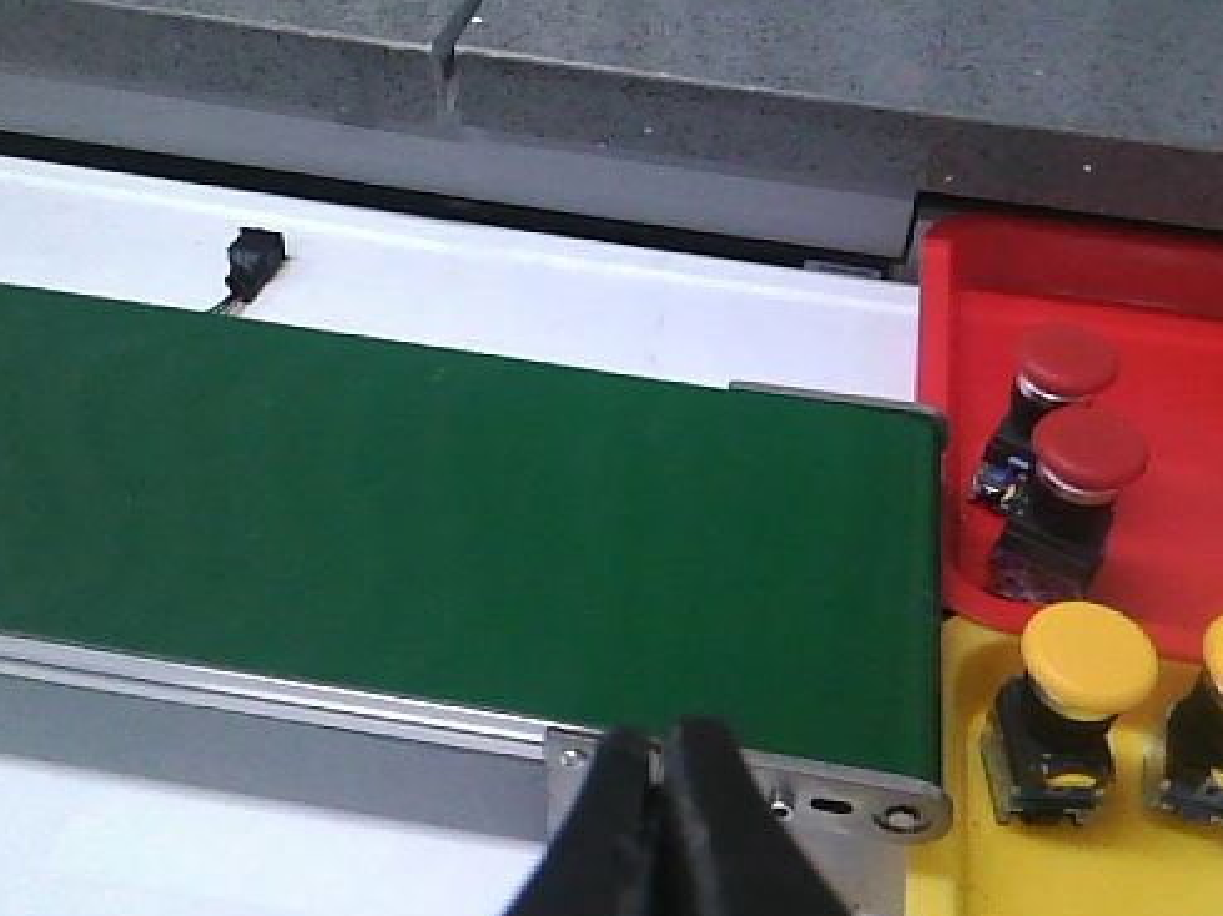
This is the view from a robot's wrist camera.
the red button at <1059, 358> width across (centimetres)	4
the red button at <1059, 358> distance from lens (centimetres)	45
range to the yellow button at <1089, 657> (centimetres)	35
